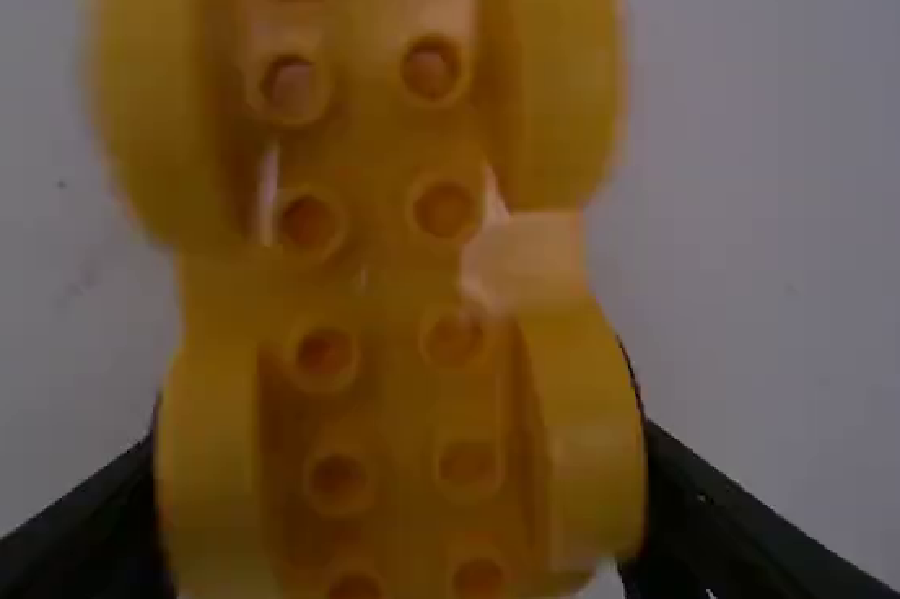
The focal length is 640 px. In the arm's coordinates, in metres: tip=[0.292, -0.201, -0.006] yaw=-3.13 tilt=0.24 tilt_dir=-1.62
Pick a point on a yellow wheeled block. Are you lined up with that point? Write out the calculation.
Yellow wheeled block: at (352, 72)
Going straight down, the gripper lands at: (404, 454)
Gap right in the picture ≈ -0.006 m
Gap up in the picture ≈ 0.055 m
Picture right, in the arm's axes = (cos(yaw), sin(yaw)) = (cos(-3.13), sin(-3.13)) = (-1.000, -0.012)
Picture up, in the arm's axes = (-sin(yaw), cos(yaw)) = (0.012, -1.000)
Move = gap right × picture right + gap up × picture up = -0.006 × (-1.000, -0.012) + 0.055 × (0.012, -1.000) = (0.007, -0.055) m
Goal = tip + move = (0.292, -0.201) + (0.007, -0.055) = (0.299, -0.256) m
Length of the move = √(0.007² + (-0.055)²) = 0.055 m
Lined up (within 0.02 m)? 0.055 ≥ 0.02, so no
